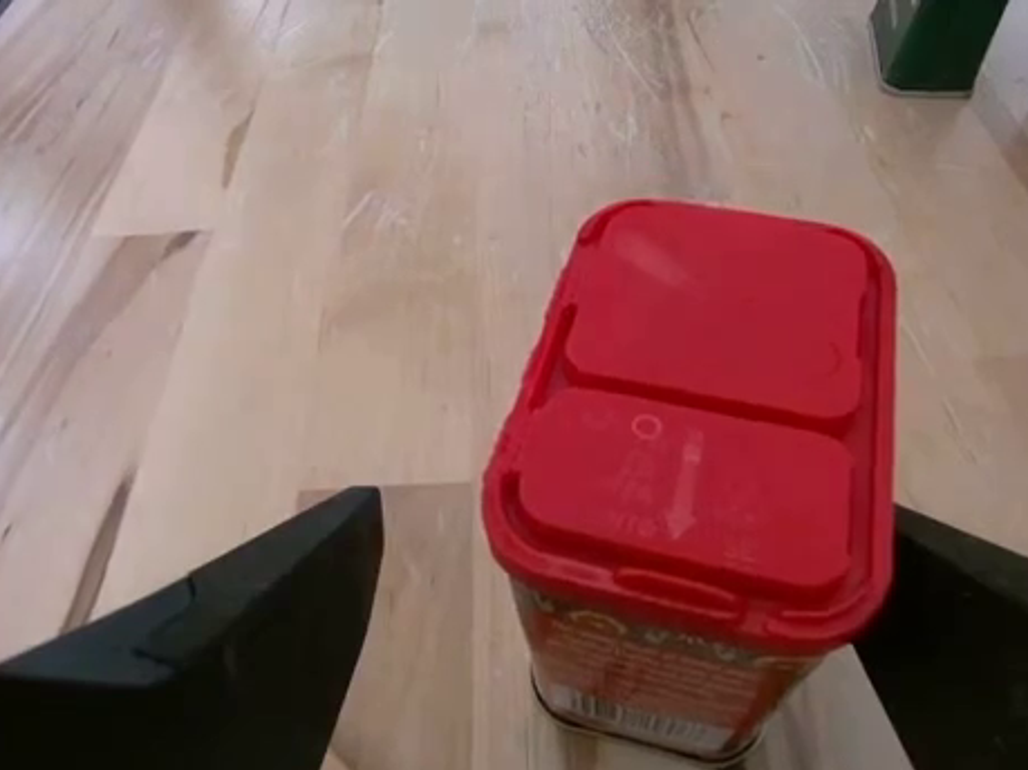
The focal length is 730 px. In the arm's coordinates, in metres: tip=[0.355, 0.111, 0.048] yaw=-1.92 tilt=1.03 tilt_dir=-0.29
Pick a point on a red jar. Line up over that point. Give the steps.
Red jar: at (695, 484)
Where the gripper would land: (612, 529)
Error right in the image: about 0.009 m
Error up in the image: about -0.011 m, ignoring height (the point only appears above the landing spot because of the viewpoint)
Image right, in the arm's axes = (cos(yaw), sin(yaw)) = (cos(-1.92), sin(-1.92)) = (-0.342, -0.940)
Image up, in the arm's axes = (-sin(yaw), cos(yaw)) = (0.940, -0.342)
Move = error right * image right + error up * image up = 0.009 * (-0.342, -0.940) + (-0.011) * (0.940, -0.342) = (-0.013, -0.005) m
Goal = tip + move = (0.355, 0.111) + (-0.013, -0.005) = (0.342, 0.106) m
Distance to move = sqrt((-0.013)^2 + (-0.005)^2) = 0.014 m
Already lined up (within 0.02 m)? 0.014 < 0.02, so yes
